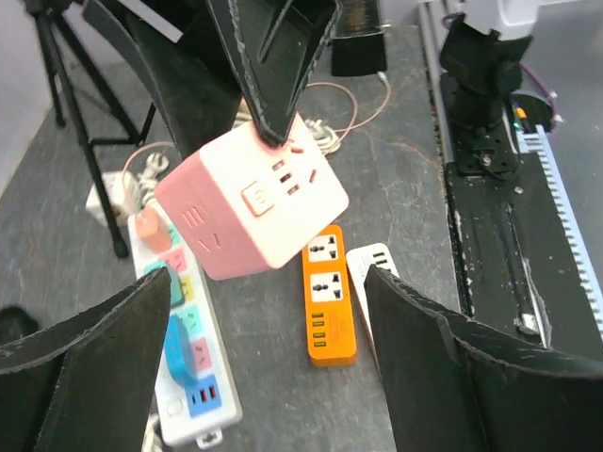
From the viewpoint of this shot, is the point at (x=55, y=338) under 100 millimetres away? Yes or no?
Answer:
yes
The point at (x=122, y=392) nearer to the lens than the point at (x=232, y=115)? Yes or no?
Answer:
yes
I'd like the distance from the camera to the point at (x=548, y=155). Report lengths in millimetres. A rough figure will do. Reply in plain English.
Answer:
That's 538 millimetres.
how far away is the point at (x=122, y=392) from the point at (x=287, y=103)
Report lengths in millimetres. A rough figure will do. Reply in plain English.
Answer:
Roughly 132 millimetres.
